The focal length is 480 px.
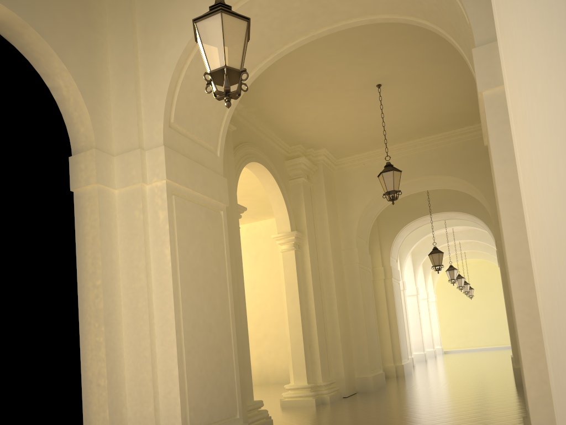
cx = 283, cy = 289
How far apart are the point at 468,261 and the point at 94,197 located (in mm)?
34469

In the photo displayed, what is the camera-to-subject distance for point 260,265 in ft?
65.6

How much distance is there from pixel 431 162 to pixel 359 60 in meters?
4.76

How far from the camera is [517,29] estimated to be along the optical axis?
0.90 meters

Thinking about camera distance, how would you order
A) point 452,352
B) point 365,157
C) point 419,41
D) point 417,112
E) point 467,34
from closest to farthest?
point 467,34 → point 419,41 → point 417,112 → point 365,157 → point 452,352

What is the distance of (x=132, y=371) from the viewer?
5781 millimetres

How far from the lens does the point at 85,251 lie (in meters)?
5.82

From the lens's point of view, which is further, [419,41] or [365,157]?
[365,157]

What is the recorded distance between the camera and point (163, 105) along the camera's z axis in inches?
236

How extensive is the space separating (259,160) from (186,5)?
507cm

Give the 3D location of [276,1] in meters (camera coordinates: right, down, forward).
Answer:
(-0.08, -3.52, 5.91)

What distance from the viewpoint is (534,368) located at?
4.11 metres

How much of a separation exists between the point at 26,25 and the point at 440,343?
3134 centimetres

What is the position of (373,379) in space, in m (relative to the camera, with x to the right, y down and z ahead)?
(2.47, 2.45, 13.25)

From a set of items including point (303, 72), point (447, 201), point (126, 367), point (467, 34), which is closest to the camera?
point (467, 34)

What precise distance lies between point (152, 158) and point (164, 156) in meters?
0.18

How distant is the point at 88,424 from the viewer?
5617mm

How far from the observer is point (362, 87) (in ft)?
32.8

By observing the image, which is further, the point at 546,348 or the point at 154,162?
the point at 154,162

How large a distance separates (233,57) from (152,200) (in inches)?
105

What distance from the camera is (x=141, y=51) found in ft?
20.3

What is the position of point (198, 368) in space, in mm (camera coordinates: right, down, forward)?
(-1046, 972, 6005)

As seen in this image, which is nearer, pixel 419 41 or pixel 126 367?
pixel 126 367
